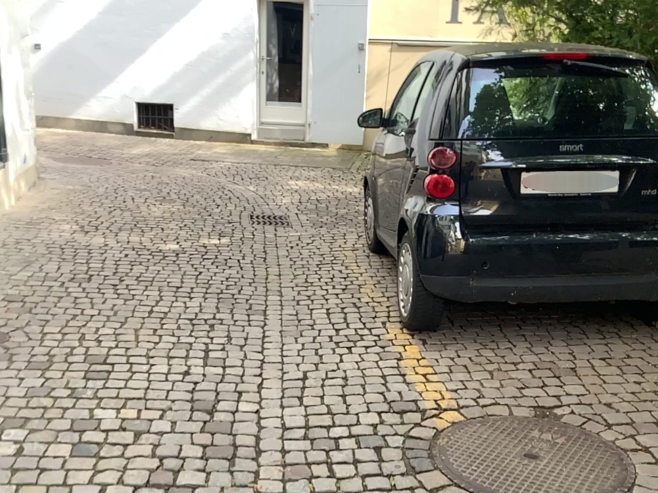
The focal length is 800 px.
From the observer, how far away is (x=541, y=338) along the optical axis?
4.30 metres

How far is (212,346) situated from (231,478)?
1383 mm

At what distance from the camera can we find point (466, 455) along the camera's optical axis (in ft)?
9.92

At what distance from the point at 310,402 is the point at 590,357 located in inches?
58.3

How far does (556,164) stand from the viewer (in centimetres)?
406

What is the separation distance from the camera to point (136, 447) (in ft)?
9.90

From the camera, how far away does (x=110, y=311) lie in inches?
180

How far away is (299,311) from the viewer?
4.79 m

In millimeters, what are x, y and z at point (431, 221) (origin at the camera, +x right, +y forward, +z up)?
(541, 4241, 132)

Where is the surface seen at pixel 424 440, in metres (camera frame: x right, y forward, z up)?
(0.38, 3.16, -0.77)

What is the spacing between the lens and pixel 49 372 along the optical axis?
144 inches

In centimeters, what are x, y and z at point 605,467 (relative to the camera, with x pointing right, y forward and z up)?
(102, 293, -81)

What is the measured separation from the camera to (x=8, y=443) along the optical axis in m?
2.97

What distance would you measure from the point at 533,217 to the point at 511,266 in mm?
306

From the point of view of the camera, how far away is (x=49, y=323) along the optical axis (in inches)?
170
